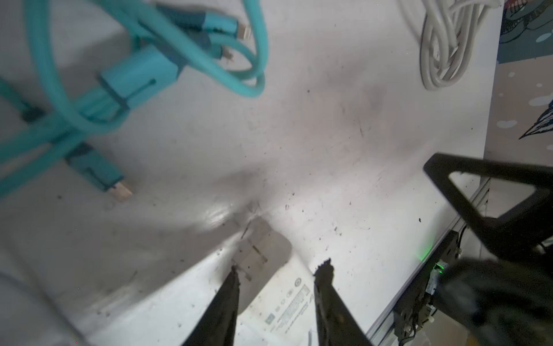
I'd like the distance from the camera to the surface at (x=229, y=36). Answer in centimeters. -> Around 9 centimeters.
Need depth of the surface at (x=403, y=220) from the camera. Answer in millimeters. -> About 238 millimeters from the camera.
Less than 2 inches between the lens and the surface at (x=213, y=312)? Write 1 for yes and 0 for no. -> 0
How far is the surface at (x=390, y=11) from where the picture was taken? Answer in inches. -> About 6 inches.
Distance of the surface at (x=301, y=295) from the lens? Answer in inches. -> Somewhere near 5 inches.
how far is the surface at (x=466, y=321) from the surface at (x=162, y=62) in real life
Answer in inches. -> I get 5 inches.
